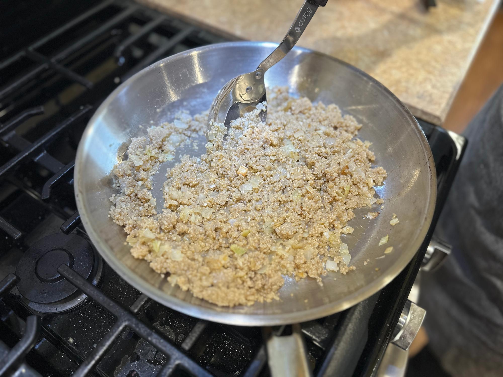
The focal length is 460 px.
Now find how far the stove burner located at (47,275) is from the cooked quinoa located at (248,199).
A: 0.184 m
B: 0.403 m
A
Length of the cooked quinoa located at (248,199) (longest side)?
A: 0.132 m
B: 0.247 m
B
